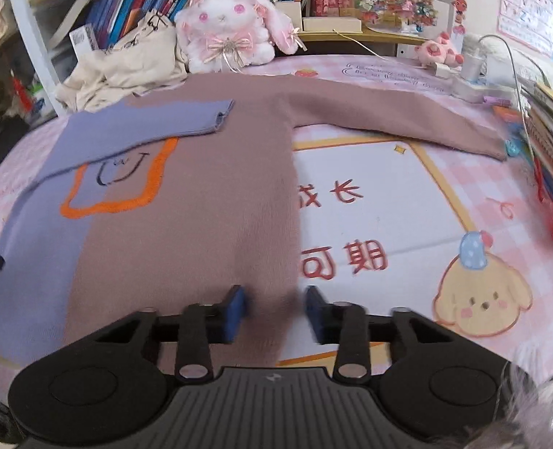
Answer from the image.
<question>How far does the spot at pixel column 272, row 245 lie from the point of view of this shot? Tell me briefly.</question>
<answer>About 7.1 inches.</answer>
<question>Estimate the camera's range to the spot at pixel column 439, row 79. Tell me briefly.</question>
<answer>It's roughly 15.1 inches from the lens.</answer>
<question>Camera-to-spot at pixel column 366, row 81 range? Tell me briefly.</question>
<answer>Approximately 14.4 inches.</answer>
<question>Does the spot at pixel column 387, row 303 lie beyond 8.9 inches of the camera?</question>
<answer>Nope.</answer>
